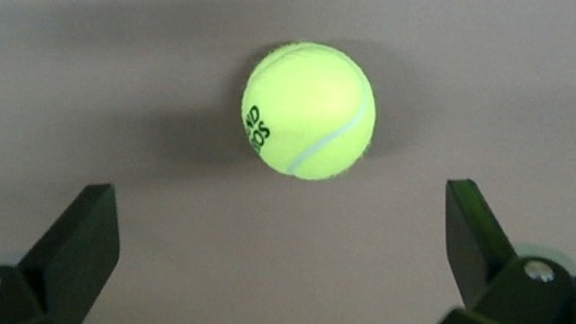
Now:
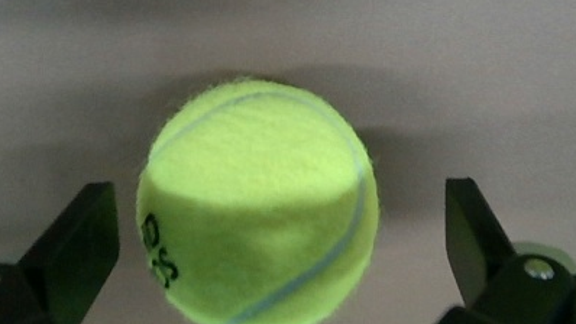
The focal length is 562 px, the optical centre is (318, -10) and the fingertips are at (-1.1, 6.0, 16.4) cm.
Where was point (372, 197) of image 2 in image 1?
[370, 102]
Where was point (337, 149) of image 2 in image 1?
[351, 74]
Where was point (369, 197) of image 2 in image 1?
[368, 100]
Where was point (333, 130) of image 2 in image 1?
[350, 66]
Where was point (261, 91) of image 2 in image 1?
[310, 46]
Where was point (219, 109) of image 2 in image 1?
[288, 53]
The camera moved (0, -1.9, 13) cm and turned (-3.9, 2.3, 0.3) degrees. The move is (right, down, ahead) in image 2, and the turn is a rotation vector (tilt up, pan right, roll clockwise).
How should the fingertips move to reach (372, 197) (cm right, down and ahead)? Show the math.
Same point in image 1: (370, 102)
Lens distortion: small
Corrected for the turn = (370, 102) rotated by (3.9, -2.3, -0.3) degrees = (347, 62)
Shift in y = 62 - 197 = -135 px
Pixels from centre = 62 - (-10) = 72 px
Depth = (focal length * move down - pixels from centre * move ahead) / shift = (562 * (-1.9) - 72 * 13) / (-135) = (-1067.8 - 936) / (-135) = -2003.8 / (-135) = 14.8 cm
Right of the camera = (x - centre x) * depth / focal length = (372 - 318) * 14.8 / 562 = 1.4 cm
Down from the camera = (y - centre y) * depth / focal length = (197 - (-10)) * 14.8 / 562 = 5.5 cm
From the fingertips = (right, down, depth) - fingertips = (1.4, 5.5, 14.8) - (-1.1, 6.0, 16.4) = (2.5, -0.5, -1.6) cm
Between the fingers? maybe
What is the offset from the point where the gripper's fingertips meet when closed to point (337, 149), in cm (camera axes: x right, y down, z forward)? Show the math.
Same point in image 1: (351, 74)
Lens distortion: small
Corrected for the turn = (351, 74) rotated by (3.9, -2.3, -0.3) degrees = (329, 35)
Shift in y = 35 - 149 = -114 px
Pixels from centre = 35 - (-10) = 45 px
Depth = (focal length * move down - pixels from centre * move ahead) / shift = (562 * (-1.9) - 45 * 13) / (-114) = (-1067.8 - 585) / (-114) = -1652.8 / (-114) = 14.5 cm
Right of the camera = (x - centre x) * depth / focal length = (337 - 318) * 14.5 / 562 = 0.5 cm
Down from the camera = (y - centre y) * depth / focal length = (149 - (-10)) * 14.5 / 562 = 4.1 cm
From the fingertips = (right, down, depth) - fingertips = (0.5, 4.1, 14.5) - (-1.1, 6.0, 16.4) = (1.6, -1.9, -1.9) cm
Between the fingers? no
